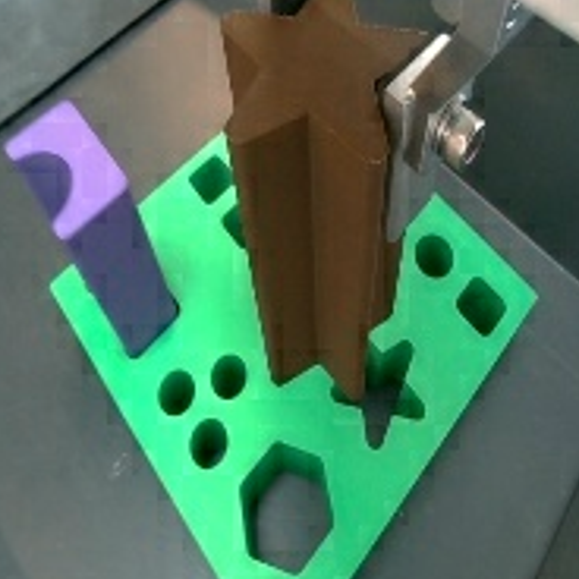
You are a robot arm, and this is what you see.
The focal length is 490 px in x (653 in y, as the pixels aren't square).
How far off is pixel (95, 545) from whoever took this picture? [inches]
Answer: 12.7 in from the camera.
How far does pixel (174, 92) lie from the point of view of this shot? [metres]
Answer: Its depth is about 0.463 m.
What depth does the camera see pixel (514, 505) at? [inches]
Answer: Depth: 12.4 in.
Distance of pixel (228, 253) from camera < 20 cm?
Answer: Nope
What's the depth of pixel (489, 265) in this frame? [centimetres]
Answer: Maybe 32.4 cm.
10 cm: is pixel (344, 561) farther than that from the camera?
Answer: Yep
